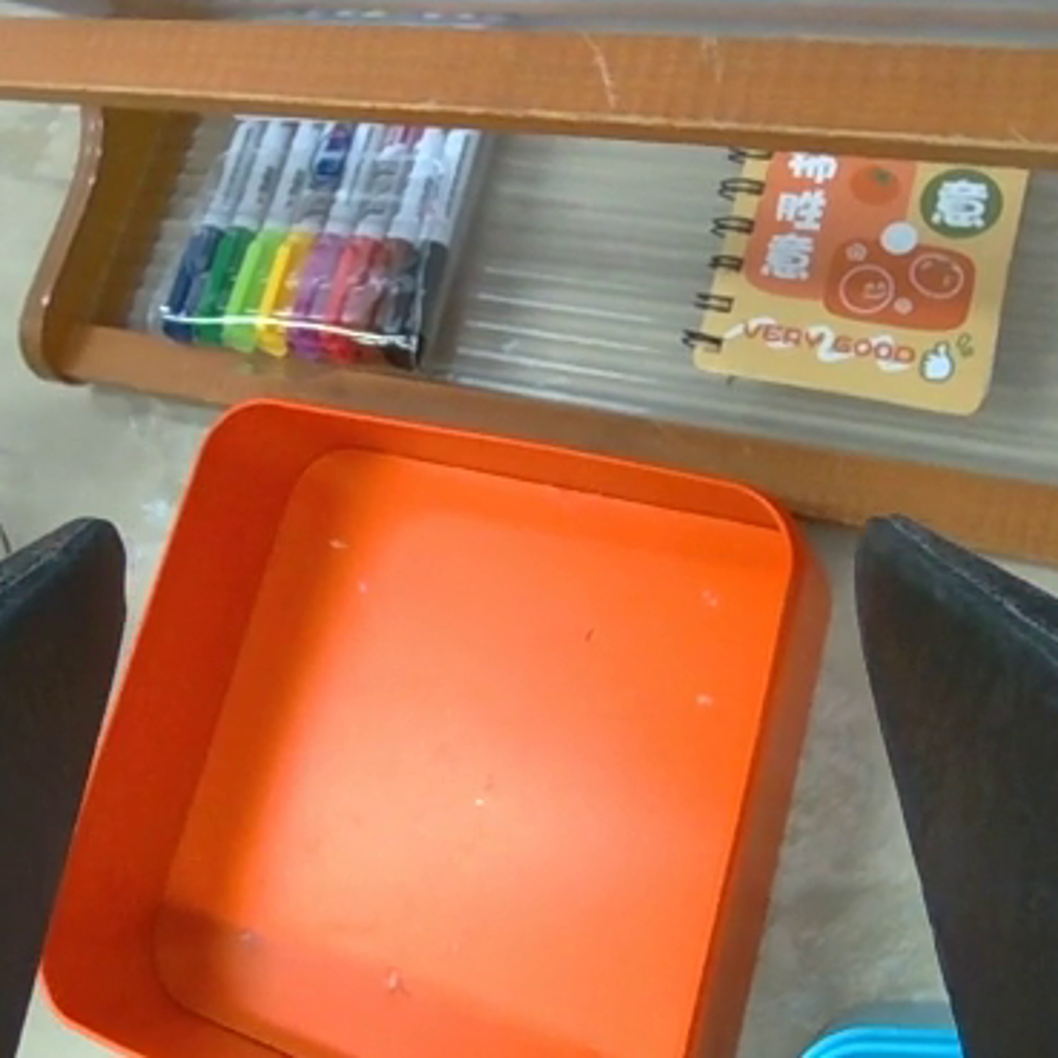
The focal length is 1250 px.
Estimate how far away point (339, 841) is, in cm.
38.3
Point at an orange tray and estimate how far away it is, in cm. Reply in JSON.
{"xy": [437, 809], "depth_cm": 37.6}
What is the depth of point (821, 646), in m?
0.345
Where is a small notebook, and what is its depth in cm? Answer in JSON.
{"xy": [867, 242], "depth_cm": 35.6}
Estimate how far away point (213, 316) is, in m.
0.421
